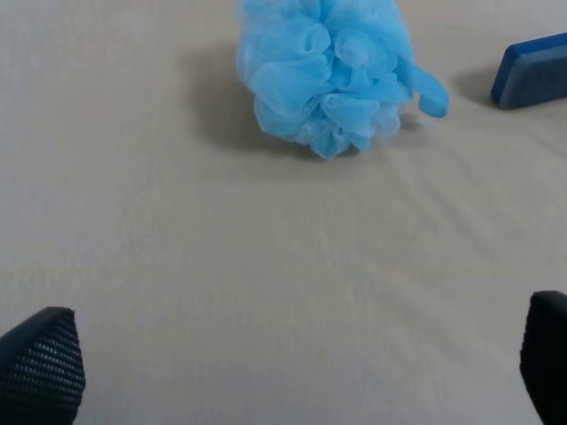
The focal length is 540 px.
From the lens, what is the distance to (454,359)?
359 millimetres

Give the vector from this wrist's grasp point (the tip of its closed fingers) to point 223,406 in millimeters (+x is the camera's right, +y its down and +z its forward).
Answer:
(-43, 93, 219)

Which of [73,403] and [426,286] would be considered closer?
[73,403]

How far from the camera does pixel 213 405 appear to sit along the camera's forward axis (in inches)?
13.36

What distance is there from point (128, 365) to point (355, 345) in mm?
149

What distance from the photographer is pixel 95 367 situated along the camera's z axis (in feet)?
1.150

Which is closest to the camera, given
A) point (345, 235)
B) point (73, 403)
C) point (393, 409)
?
point (73, 403)

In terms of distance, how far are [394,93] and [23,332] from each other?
1.136 ft

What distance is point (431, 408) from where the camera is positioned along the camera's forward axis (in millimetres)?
342

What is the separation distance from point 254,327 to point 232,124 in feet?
0.599

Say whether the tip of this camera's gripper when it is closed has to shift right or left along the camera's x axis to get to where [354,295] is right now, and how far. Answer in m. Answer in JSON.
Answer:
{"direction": "right", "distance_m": 0.045}

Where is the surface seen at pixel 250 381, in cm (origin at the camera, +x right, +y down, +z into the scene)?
(-2.3, 10.8, 34.8)

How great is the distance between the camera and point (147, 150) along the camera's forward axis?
44.5 centimetres

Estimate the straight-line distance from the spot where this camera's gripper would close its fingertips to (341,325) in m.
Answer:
0.256

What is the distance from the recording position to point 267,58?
377mm

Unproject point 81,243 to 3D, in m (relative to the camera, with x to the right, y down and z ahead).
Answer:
(-0.150, 0.022, 0.398)

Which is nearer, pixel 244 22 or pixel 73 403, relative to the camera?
pixel 73 403

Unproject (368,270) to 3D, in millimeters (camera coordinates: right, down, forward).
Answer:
(59, 42, 392)

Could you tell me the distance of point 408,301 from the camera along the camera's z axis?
0.380 m

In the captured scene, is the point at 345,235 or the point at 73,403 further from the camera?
the point at 345,235

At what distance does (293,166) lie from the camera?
17.34 inches

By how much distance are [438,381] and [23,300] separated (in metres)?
0.283

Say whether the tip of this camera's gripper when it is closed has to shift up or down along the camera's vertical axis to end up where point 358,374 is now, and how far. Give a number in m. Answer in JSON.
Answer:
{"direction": "down", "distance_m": 0.076}

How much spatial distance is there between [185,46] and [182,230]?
7.92 inches

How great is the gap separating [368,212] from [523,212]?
120 mm

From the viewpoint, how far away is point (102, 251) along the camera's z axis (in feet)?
1.296

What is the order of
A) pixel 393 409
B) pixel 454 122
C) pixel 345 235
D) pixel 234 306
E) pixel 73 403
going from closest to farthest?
pixel 73 403 < pixel 393 409 < pixel 234 306 < pixel 345 235 < pixel 454 122
